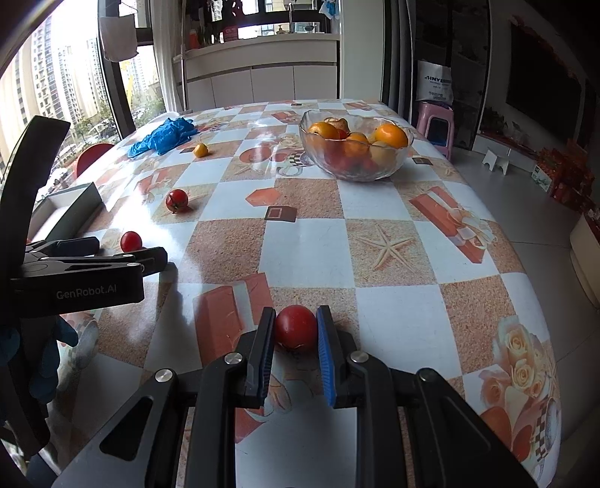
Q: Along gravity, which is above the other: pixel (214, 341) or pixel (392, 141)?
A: It's pixel (392, 141).
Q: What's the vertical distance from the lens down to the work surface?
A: The camera is at 12cm.
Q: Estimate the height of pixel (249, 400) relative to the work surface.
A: Its height is 5cm.
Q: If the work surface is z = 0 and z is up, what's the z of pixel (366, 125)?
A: It's 4cm up.
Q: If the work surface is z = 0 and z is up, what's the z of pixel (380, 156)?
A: Its height is 4cm.
